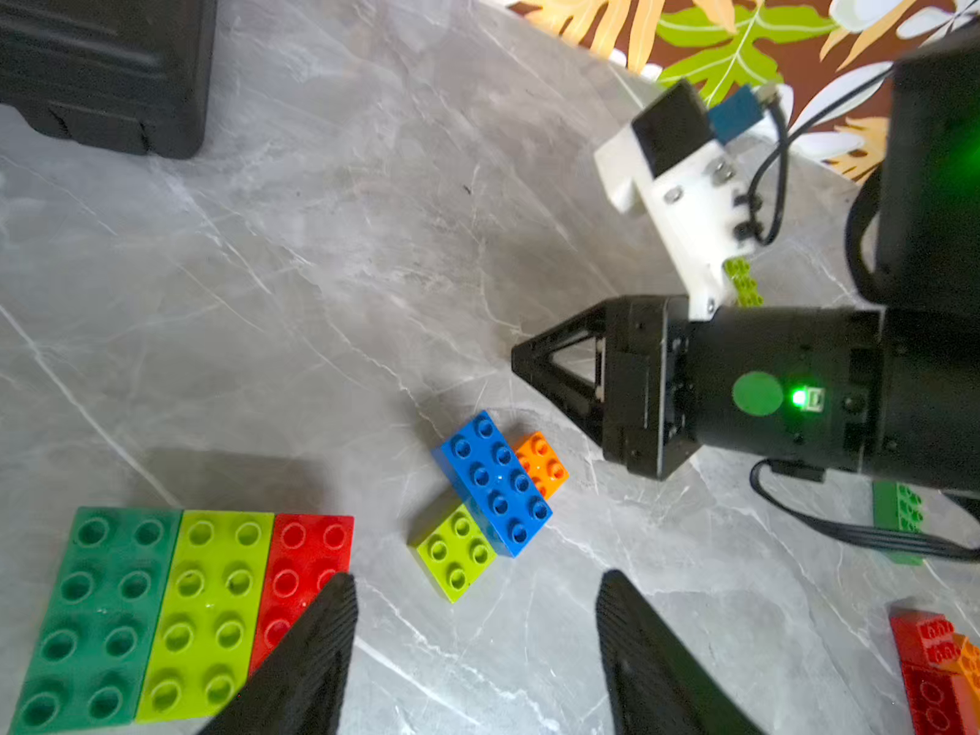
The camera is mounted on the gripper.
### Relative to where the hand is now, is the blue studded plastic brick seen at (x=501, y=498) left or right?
Right

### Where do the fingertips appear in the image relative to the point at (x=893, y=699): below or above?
Above

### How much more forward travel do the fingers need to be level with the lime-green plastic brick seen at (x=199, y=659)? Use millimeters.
23 millimetres

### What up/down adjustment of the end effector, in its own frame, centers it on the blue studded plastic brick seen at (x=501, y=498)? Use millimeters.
Down 64 millimetres

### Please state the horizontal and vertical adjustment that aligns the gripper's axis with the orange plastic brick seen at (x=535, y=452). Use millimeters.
Right 34 millimetres; down 65 millimetres

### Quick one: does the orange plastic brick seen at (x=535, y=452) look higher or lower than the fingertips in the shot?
Higher

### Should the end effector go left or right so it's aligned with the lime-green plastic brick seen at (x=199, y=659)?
Left

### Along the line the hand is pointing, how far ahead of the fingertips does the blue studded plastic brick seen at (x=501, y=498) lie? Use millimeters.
95 millimetres

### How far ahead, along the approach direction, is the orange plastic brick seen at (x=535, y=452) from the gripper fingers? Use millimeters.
130 millimetres

